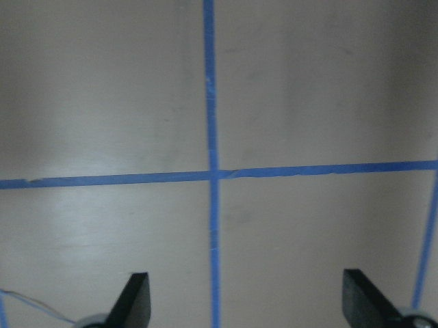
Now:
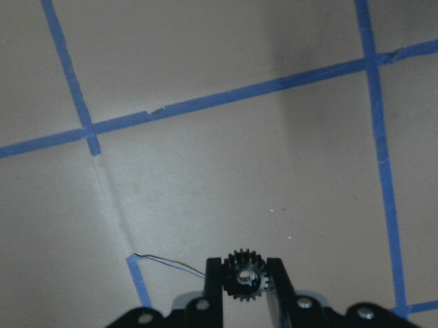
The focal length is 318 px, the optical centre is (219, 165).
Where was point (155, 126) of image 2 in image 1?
[31, 190]
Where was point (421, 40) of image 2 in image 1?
[252, 167]
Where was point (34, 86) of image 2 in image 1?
out of view
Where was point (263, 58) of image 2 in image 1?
[129, 156]
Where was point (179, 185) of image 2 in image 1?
[46, 240]
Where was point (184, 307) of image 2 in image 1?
on the gripper
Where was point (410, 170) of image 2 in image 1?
[235, 258]
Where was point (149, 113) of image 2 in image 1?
[27, 181]
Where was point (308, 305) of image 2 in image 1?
on the gripper
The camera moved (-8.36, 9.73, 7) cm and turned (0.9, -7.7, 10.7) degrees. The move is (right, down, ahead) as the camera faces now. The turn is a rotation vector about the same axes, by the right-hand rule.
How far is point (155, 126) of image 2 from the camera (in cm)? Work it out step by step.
Same point in image 1: (31, 190)
Lens distortion: small
Without the rotation = (31, 190) rotated by (-0.9, 7.7, -10.7) degrees = (92, 222)
Disparity in y = 222 − 126 = 96 px
Pixels from centre = 222 − 165 = 57 px
Depth = (focal length × move down − pixels from centre × move ahead) / disparity = (318 × 9.73 − 57 × 7) / 96 = (3094.14 − 399) / 96 = 2695.14 / 96 = 28.1 cm
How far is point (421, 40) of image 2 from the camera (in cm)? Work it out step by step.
Same point in image 1: (252, 167)
Lens distortion: small
Without the rotation = (252, 167) rotated by (-0.9, 7.7, -10.7) degrees = (296, 162)
Disparity in x = 296 − 421 = -125 px
Pixels from centre = 296 − 219 = 77 px
Depth = (focal length × move right − pixels from centre × move ahead) / disparity = (318 × (-8.36) − 77 × 7) / (-125) = (-2658.48 − 539) / (-125) = -3197.48 / (-125) = 25.6 cm
